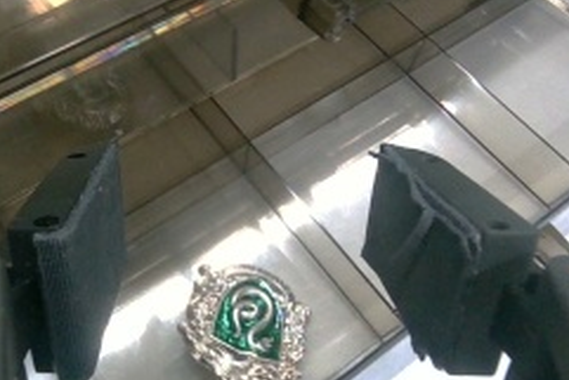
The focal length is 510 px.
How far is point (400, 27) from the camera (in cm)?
16.6
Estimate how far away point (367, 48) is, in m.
0.171
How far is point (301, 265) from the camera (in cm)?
15.2
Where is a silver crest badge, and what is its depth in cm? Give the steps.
Position in the image: (242, 329)
Edges: (180, 325), (304, 343)
Size in the image = √((304 − 180)² + (343 − 325)²) = 125 px
Physical size ≈ 3.4 cm
Depth = focal length × physical size / size in the image = 510 × 3.4 / 125 = 13.9 cm
